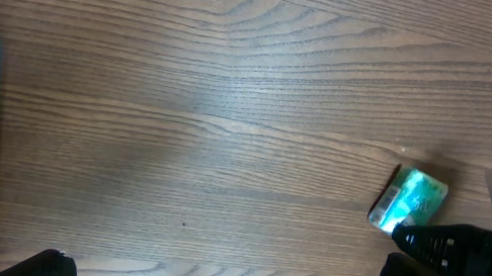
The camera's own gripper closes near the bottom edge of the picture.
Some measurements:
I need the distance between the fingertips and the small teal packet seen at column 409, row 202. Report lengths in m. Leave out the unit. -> 0.331
